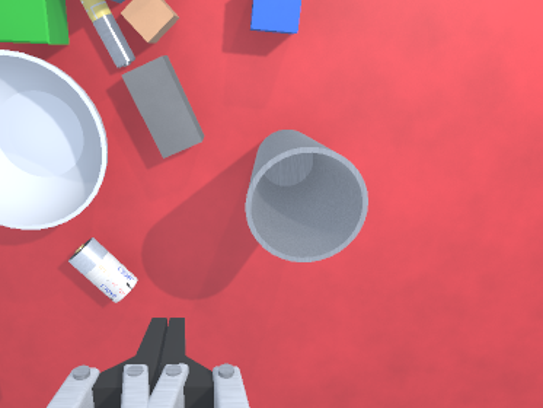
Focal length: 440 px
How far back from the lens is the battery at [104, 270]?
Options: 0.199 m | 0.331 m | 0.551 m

0.331 m

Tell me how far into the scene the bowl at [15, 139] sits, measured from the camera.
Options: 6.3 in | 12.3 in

12.3 in

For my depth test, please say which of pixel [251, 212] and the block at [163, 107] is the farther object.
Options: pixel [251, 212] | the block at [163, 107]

the block at [163, 107]

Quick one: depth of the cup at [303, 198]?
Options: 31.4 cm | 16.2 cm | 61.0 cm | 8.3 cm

31.4 cm

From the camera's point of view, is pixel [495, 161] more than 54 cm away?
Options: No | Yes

No

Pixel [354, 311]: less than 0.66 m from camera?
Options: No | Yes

Yes

